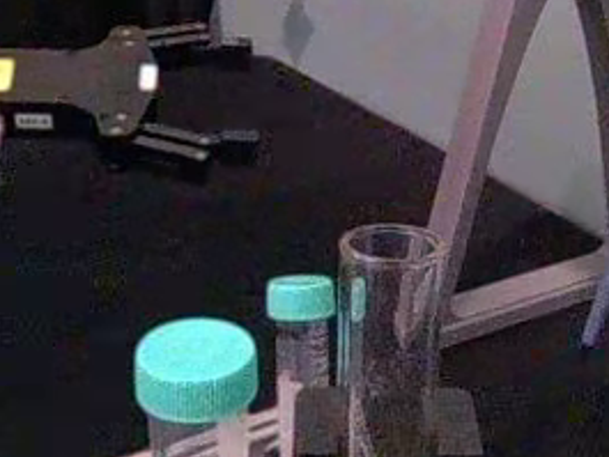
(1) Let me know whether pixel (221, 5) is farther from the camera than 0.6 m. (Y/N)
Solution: Y
